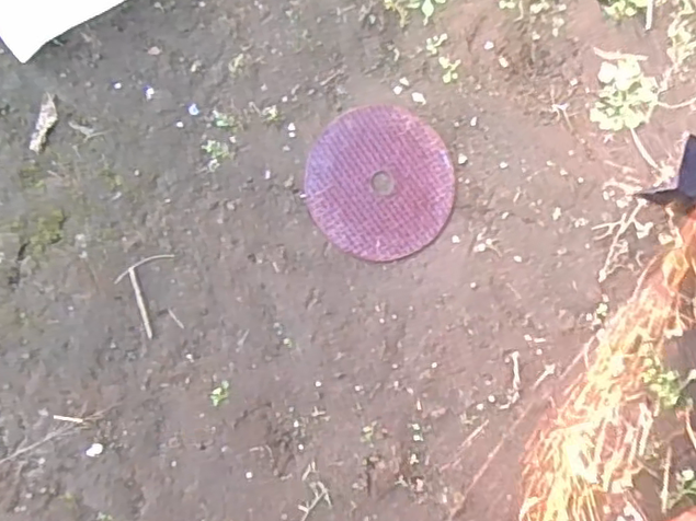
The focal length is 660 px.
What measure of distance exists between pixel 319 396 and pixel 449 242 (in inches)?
5.40

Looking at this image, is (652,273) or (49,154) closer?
(49,154)

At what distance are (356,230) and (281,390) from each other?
117 mm

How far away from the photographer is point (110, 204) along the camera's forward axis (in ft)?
1.306

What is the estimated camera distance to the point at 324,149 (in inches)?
17.24

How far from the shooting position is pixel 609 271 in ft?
1.588

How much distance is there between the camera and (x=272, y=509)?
0.425 m

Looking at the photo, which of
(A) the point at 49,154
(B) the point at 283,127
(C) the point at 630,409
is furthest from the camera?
(C) the point at 630,409

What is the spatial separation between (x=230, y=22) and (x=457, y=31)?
0.517 ft

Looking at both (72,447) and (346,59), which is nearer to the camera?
(72,447)

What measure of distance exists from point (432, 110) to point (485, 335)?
159 mm

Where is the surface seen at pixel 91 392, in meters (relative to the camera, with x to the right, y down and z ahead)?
(-0.157, 0.081, 0.396)

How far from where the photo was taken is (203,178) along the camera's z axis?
417mm

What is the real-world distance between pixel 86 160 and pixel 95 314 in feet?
0.311

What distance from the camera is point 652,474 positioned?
1.584 feet

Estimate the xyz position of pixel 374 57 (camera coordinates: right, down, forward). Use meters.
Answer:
(0.017, -0.138, 0.449)

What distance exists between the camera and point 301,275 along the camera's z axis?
432mm

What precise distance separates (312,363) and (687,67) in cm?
35.5

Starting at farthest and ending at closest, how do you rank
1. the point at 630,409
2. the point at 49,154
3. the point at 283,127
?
1. the point at 630,409
2. the point at 283,127
3. the point at 49,154

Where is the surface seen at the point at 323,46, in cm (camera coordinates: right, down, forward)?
(-1.7, -14.4, 44.1)

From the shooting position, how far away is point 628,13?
0.495 m

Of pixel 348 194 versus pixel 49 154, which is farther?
pixel 348 194

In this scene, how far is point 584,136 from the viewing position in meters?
0.493
